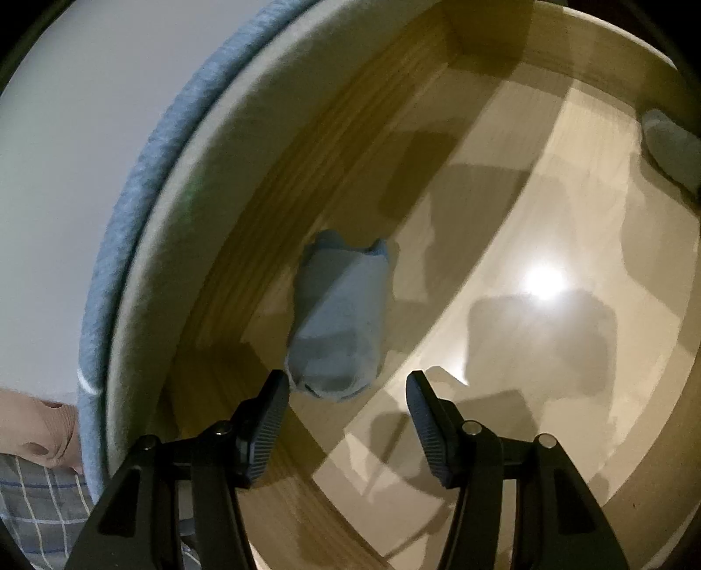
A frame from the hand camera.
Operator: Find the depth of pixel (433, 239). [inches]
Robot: Around 6.1in.
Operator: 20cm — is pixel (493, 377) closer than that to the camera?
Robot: Yes
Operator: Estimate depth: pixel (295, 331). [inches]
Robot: 5.4in or so.
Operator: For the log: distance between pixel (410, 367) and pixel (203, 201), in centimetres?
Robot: I get 13.2cm.
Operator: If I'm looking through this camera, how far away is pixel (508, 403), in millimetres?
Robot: Approximately 112mm.
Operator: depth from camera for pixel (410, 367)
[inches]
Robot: It's roughly 5.7in from the lens.
